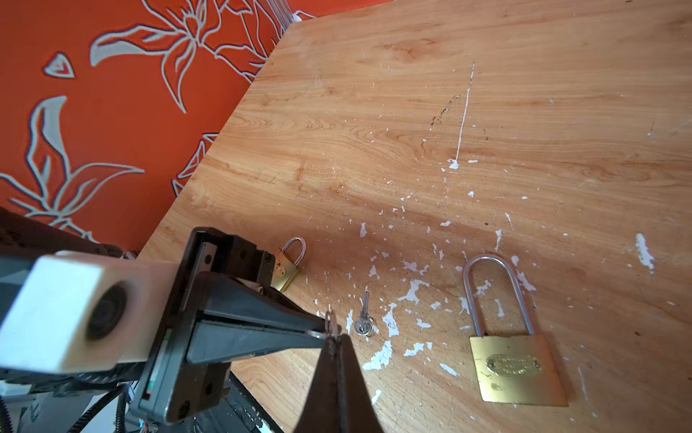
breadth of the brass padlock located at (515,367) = 2.1 inches
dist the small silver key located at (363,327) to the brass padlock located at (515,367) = 5.5 inches
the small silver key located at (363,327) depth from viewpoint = 10.8 inches
